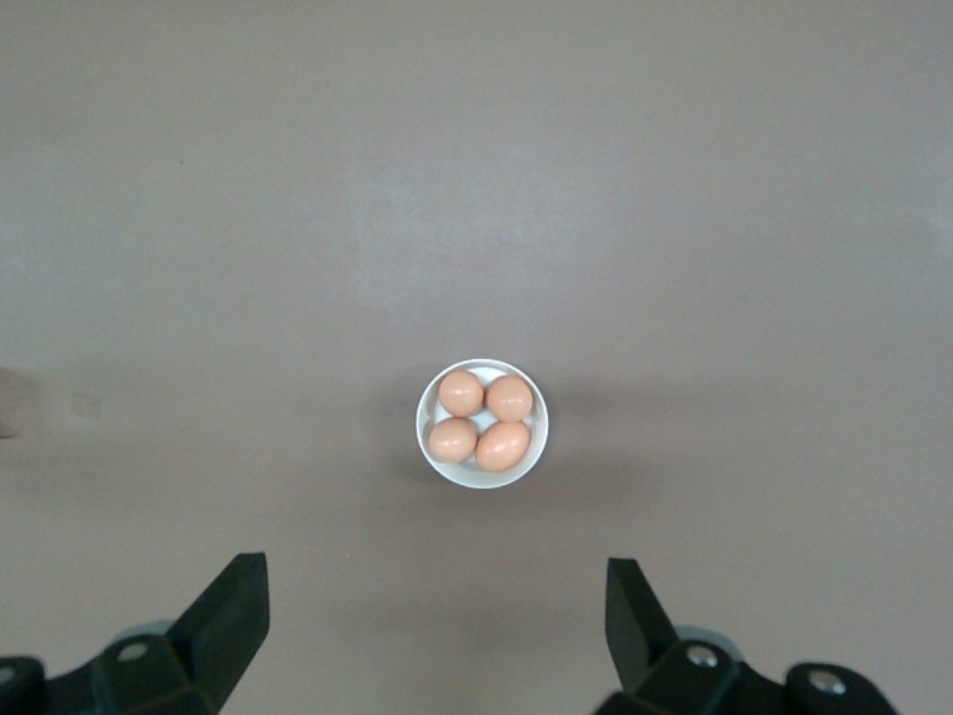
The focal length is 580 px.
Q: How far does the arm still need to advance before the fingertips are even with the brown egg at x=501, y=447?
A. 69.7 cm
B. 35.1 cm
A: B. 35.1 cm
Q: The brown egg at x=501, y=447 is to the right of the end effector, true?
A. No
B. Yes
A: B. Yes
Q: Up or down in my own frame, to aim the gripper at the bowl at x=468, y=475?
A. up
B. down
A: B. down
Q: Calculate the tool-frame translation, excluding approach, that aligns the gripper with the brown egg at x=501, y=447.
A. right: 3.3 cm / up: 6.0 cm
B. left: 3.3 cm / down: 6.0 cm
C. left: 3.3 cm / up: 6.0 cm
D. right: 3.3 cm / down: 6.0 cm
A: D. right: 3.3 cm / down: 6.0 cm
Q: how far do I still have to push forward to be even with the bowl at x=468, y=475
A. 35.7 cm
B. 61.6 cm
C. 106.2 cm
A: A. 35.7 cm
